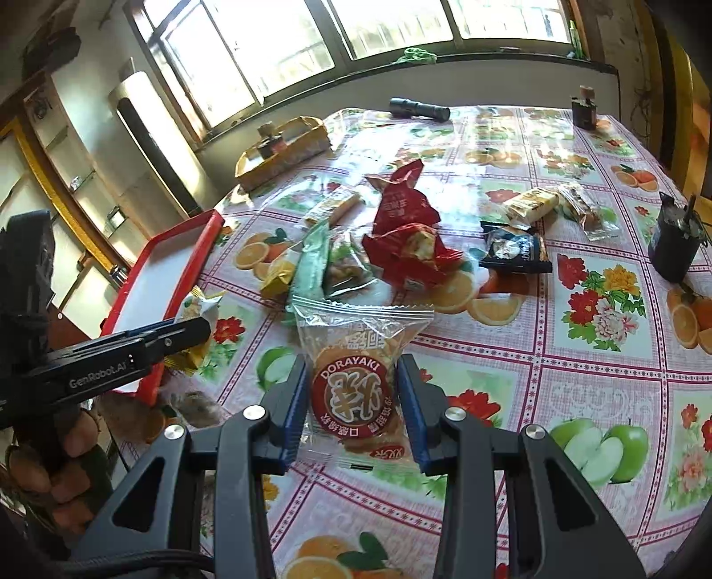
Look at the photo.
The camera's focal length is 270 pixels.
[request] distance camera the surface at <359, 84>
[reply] 103.7 centimetres
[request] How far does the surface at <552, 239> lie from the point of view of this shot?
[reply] 20.6 centimetres
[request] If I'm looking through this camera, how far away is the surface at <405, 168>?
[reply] 28.1 centimetres
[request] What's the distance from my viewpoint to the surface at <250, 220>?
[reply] 36.5 centimetres
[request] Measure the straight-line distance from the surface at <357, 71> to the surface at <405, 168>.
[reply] 130.4 centimetres
